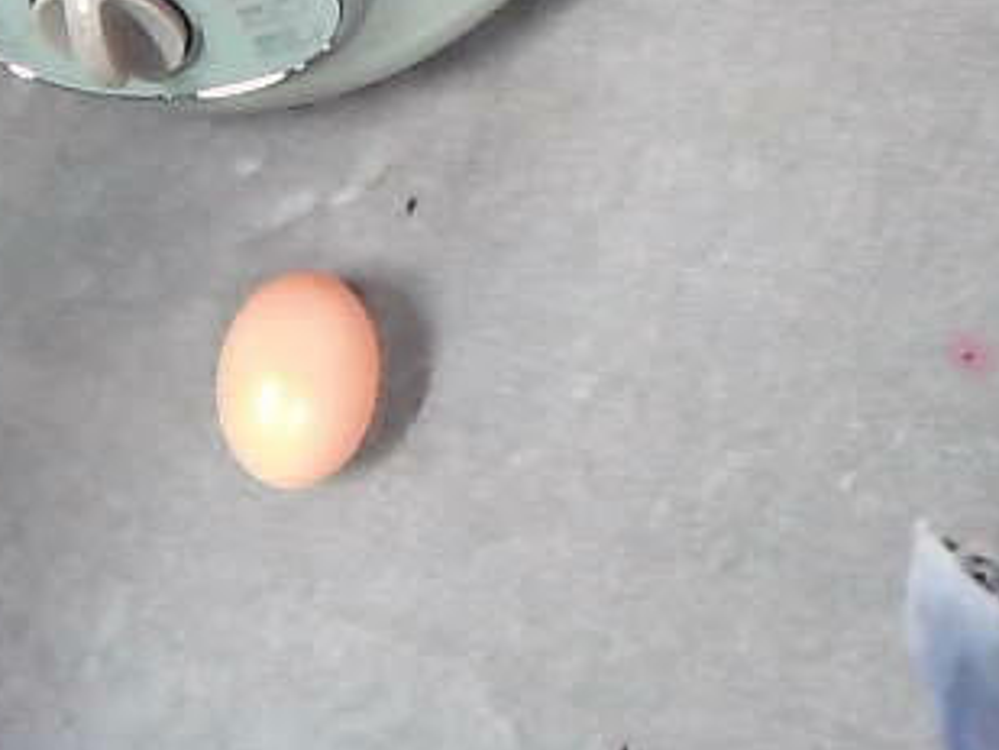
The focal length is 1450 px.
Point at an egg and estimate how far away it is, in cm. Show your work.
Position in the image: (299, 373)
Opposite edges: (299, 273), (299, 486)
Apparent size = 486 - 273 = 213 px
Actual size ≈ 5.7 cm
Depth = focal length * actual size / apparent size = 1450 * 5.7 / 213 = 38.8 cm
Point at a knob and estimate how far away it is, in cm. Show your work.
Position in the image: (127, 33)
Opposite edges: (40, 30), (192, 30)
Apparent size = 192 - 40 = 152 px
Actual size ≈ 3.9 cm
Depth = focal length * actual size / apparent size = 1450 * 3.9 / 152 = 37.2 cm
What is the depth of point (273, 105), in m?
0.42
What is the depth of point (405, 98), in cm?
44.0
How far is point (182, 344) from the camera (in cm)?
42.8
